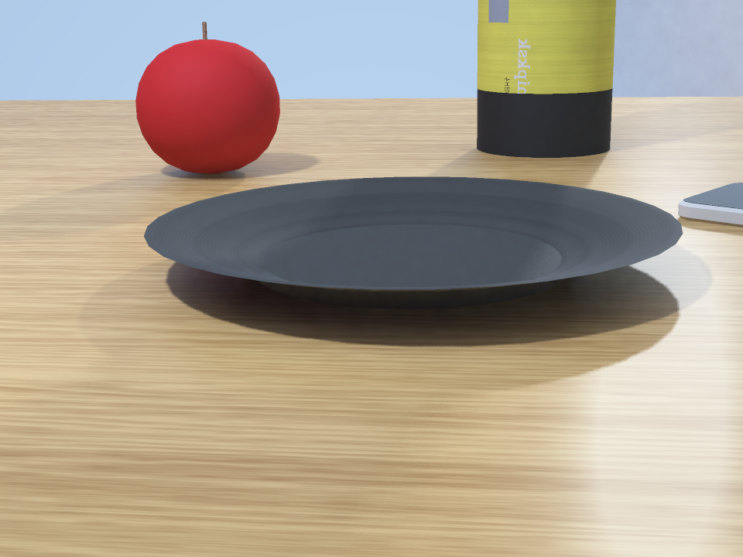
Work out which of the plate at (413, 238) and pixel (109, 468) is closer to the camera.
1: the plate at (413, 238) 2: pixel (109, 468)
2
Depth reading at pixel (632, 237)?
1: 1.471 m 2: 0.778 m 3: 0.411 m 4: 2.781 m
3
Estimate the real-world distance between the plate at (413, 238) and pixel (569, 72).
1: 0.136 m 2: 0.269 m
2
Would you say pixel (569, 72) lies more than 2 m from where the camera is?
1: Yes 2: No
2
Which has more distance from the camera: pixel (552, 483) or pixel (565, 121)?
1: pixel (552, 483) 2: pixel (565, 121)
2
